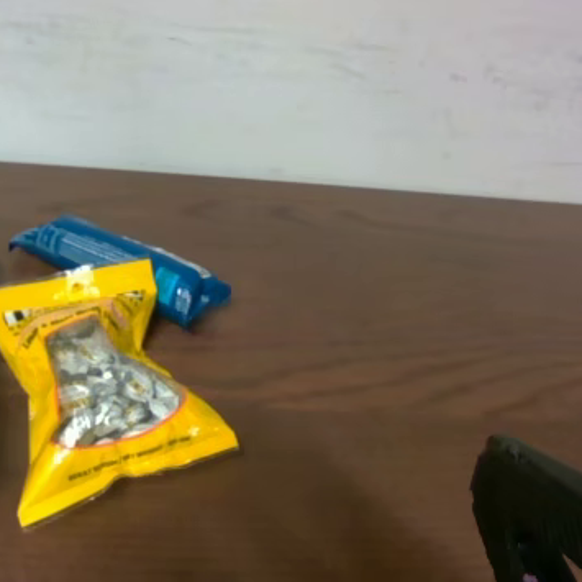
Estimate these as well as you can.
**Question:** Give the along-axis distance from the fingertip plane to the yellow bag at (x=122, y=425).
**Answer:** 143 millimeters

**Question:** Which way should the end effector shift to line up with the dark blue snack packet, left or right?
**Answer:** left

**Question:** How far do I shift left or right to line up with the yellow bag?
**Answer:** left by 47 millimeters

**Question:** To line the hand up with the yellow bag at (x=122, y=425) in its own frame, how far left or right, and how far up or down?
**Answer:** left by 47 millimeters / down by 105 millimeters

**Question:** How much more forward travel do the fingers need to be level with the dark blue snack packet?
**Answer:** 309 millimeters

